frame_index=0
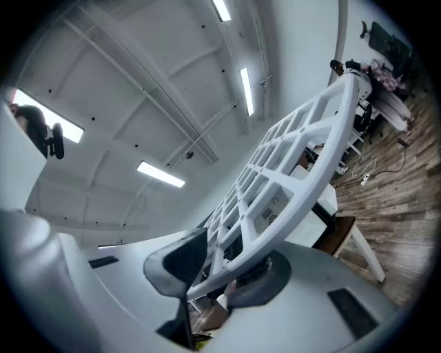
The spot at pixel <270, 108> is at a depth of 3.00 meters.
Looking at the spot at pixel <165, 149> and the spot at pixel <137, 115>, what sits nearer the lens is the spot at pixel <137, 115>.
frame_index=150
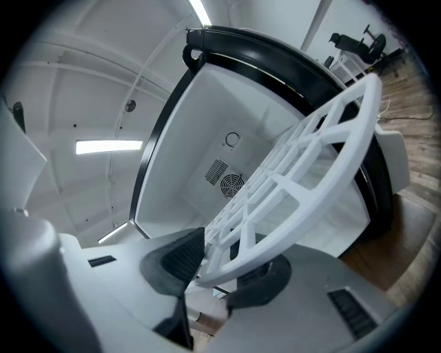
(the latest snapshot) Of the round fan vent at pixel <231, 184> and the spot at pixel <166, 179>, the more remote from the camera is the round fan vent at pixel <231, 184>.
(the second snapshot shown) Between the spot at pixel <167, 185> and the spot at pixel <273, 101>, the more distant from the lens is the spot at pixel <167, 185>.
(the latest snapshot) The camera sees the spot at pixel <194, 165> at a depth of 0.33 meters.
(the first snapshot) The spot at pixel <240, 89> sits 2.03 meters from the camera.
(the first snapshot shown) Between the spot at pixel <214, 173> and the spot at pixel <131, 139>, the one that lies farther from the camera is the spot at pixel <214, 173>.
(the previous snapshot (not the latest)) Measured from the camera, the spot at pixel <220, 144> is 3.25 meters away.
